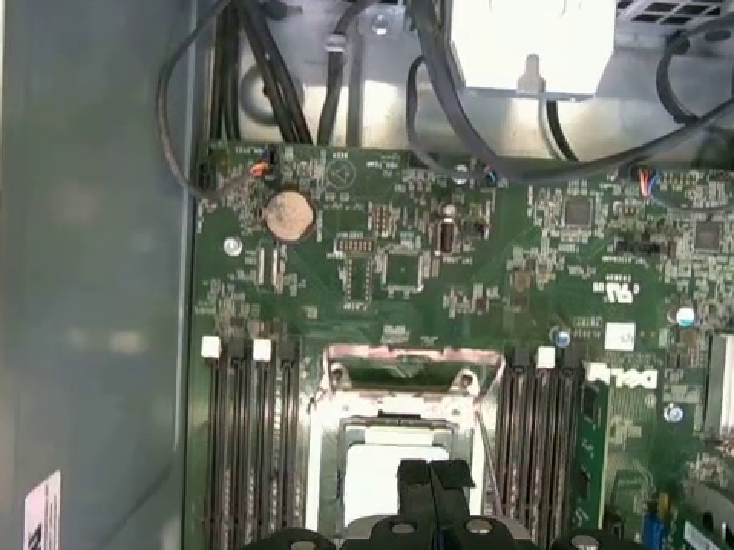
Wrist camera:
- How far away does the round coin battery at x=285, y=213 sit from the point where this was shot? A rough figure will do. Don't use digits.
- Two hundred fifty-six millimetres
- How far away does the cpu at x=374, y=468 sit from the point where this was shot? A rough figure will do. Don't use digits.
- Two hundred sixty-one millimetres
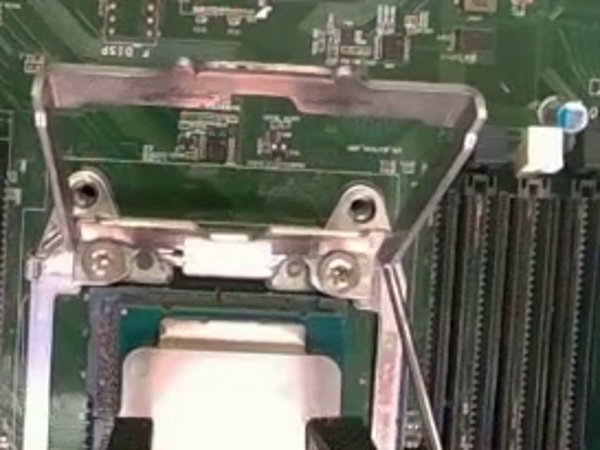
- How far away does the open socket at x=231, y=440 sit from the point where this was shot? A rough figure will do. Don't use digits.
- One hundred seventy-one millimetres
- How far away does the load plate at x=251, y=135 sit from the point where this was shot? A rough figure will do. Don't use digits.
- One hundred seventy-seven millimetres
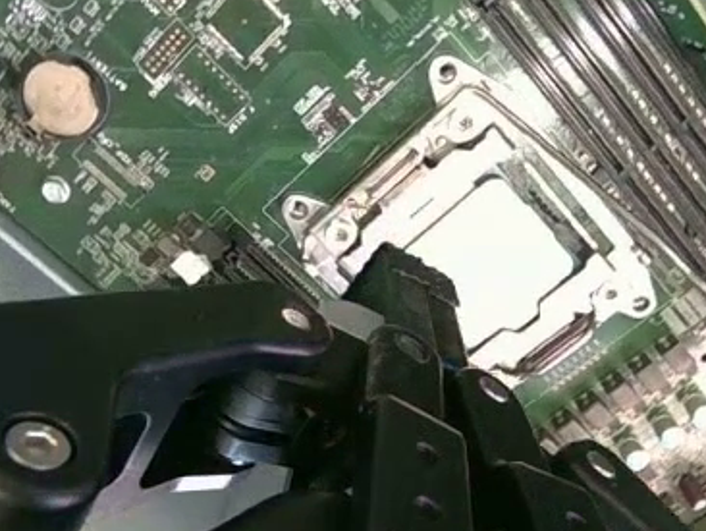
- How far away does the cpu at x=508, y=253 sit from the point where this was shot? A rough figure will do. Don't use digits.
- Two hundred twenty-six millimetres
- How far away does point x=558, y=219 sit from the point where this was shot? A rough figure will do. Don't use digits.
- Two hundred twenty-seven millimetres
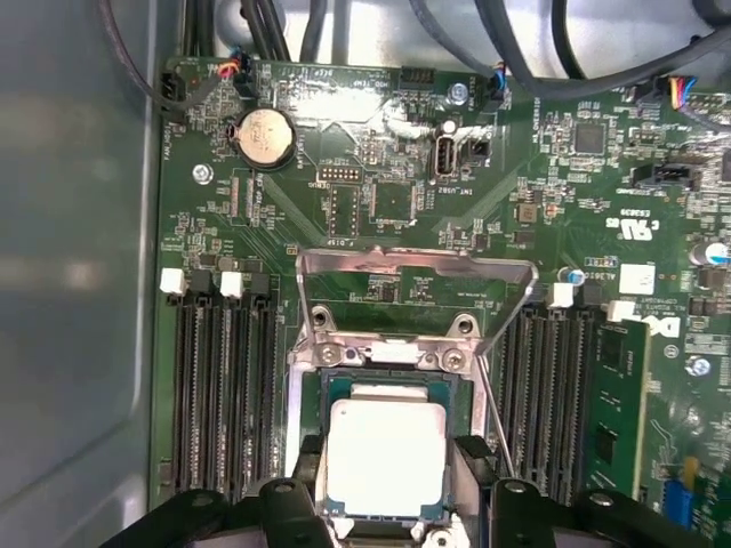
- How far away does point x=538, y=271 sit from the point where this was shot? A rough figure will do. Don't use digits.
- One hundred seventy-eight millimetres
- How far away does the socket at x=386, y=371 sit from the point where this was shot? A rough figure will do. Don't use digits.
- One hundred seventy-one millimetres
